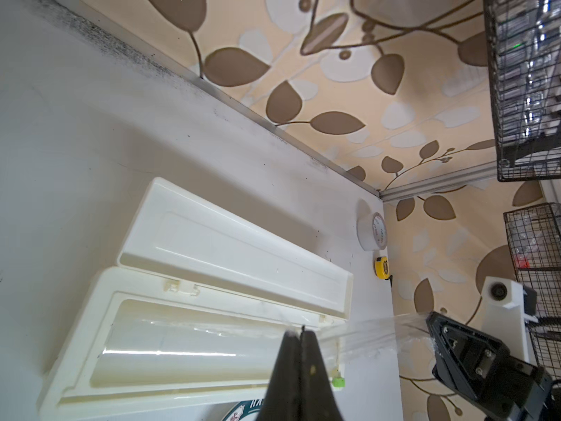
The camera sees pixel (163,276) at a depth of 21.5 cm.
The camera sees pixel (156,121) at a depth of 31.2 cm.
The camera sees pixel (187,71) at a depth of 36.5 cm.
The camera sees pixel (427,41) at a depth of 31.0 cm.
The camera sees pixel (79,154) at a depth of 25.3 cm.
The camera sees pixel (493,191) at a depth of 60.5 cm.
